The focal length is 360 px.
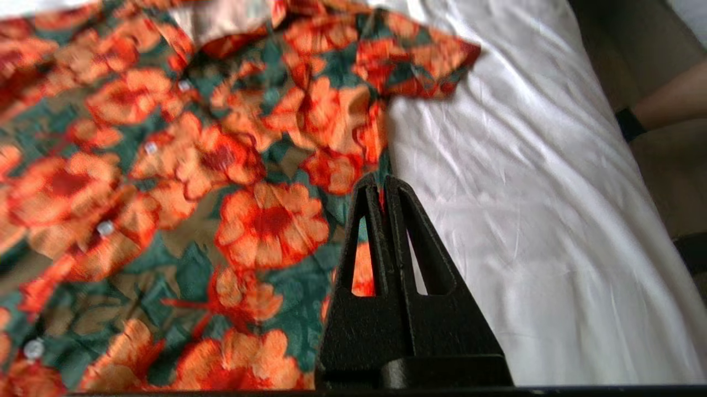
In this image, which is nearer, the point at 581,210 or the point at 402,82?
the point at 581,210

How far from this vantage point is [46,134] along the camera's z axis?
0.402 m

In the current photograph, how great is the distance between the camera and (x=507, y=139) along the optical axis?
15.66 inches

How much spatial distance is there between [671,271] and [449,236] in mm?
211

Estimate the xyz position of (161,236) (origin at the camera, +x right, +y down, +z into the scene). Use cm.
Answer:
(-18.2, 3.5, 33.1)

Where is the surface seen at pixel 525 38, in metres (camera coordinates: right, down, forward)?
(0.242, -0.231, 0.508)

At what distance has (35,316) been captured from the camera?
284mm

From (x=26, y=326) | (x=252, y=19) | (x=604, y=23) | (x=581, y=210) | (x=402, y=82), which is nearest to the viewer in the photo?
(x=26, y=326)

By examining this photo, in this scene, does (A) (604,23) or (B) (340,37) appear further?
(A) (604,23)

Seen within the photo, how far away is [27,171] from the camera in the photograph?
14.48 inches

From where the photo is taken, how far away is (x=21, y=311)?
0.945 ft

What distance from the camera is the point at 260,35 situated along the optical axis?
513 millimetres

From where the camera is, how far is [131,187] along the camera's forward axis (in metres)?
0.361

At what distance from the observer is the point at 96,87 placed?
457 millimetres

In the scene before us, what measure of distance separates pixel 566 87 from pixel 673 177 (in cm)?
83.9

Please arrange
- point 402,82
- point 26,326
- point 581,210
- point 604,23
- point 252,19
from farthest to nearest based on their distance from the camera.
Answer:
point 604,23
point 252,19
point 402,82
point 581,210
point 26,326

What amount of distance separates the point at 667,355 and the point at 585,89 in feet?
1.062

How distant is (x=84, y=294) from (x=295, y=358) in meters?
0.187

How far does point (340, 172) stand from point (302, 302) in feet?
0.455

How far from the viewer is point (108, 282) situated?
302 mm

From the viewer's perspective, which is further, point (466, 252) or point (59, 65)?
point (59, 65)

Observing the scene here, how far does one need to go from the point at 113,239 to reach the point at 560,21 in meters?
0.665

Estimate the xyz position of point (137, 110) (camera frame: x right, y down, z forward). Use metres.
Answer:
(-0.269, -0.109, 0.434)
